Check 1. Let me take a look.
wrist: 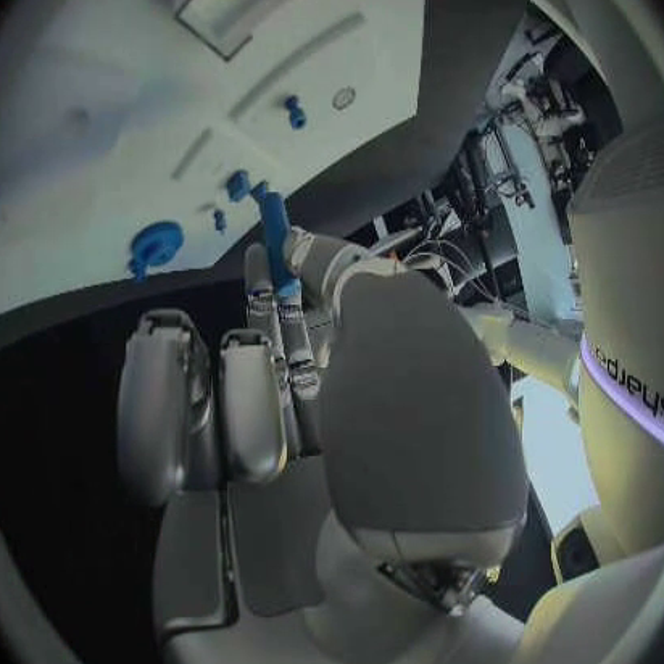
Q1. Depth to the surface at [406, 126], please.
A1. It's 24.3 centimeters away.

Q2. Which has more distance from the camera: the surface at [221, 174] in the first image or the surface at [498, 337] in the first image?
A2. That would be the surface at [498, 337] in the first image.

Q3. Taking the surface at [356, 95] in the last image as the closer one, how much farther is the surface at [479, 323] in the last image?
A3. 29.6 centimeters behind.

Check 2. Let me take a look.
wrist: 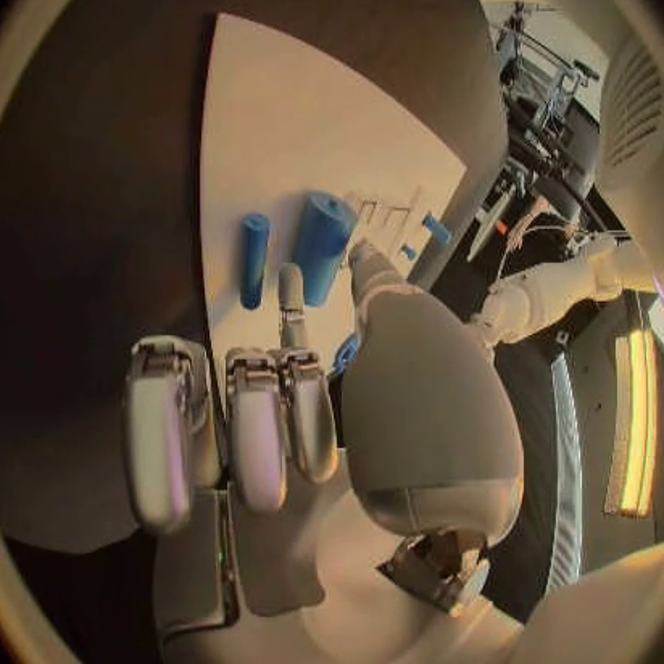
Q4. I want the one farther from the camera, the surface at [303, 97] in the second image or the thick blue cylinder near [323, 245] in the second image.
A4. The thick blue cylinder near [323, 245] in the second image lies farther out.

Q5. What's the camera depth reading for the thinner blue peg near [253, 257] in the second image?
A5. About 11.4 centimeters.

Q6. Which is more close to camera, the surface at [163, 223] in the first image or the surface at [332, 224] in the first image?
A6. The closer one is the surface at [163, 223] in the first image.

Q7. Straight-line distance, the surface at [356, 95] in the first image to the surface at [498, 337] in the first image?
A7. approx 50.0 centimeters

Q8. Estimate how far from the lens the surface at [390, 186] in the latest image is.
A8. The depth is 18.7 centimeters.

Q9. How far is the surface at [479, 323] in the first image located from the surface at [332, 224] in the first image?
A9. approx 42.0 centimeters

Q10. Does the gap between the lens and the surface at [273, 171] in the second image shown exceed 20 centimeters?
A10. no

